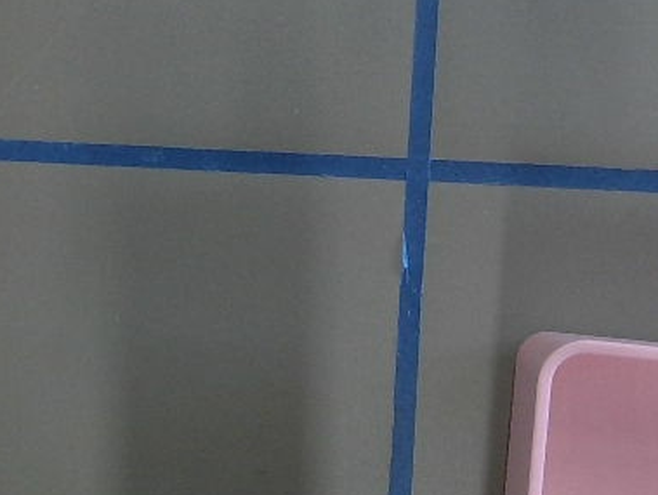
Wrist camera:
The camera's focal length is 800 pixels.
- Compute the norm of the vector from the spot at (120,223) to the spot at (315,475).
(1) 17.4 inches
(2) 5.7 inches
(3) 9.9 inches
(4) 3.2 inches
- 2
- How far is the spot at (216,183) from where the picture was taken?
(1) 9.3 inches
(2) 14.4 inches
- 2
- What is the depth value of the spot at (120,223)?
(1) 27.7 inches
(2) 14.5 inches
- 2
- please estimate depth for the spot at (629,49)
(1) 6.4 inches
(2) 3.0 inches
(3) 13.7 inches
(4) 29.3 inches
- 3
